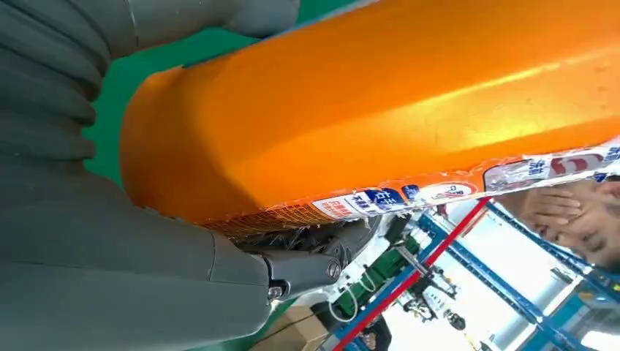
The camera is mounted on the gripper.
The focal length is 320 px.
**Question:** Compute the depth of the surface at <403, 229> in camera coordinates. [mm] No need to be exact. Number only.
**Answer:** 1103

